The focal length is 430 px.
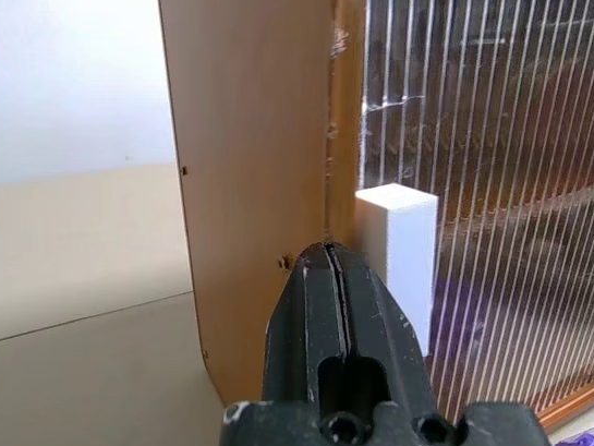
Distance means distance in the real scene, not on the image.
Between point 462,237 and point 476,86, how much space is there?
5.1 cm

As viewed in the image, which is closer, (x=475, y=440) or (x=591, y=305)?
(x=475, y=440)

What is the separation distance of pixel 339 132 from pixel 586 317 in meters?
0.199

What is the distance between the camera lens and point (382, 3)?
0.343 feet

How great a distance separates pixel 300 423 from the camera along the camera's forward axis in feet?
0.196

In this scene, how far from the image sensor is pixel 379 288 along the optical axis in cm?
8.2

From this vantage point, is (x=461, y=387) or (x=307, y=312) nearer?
(x=307, y=312)

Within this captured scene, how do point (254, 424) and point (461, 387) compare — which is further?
point (461, 387)

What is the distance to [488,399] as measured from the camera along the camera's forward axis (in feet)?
0.637

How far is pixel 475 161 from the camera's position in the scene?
0.140 meters

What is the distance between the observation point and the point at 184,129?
0.717 feet

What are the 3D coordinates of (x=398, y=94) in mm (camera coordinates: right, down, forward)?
(27, -35, 117)

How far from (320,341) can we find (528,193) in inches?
5.07

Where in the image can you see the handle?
(398, 250)

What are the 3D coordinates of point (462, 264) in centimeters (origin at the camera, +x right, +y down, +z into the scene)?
(6.0, 1.5, 15.5)

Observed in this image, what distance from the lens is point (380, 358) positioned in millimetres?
67

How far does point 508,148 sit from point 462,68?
37mm

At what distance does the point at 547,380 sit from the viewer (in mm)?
226
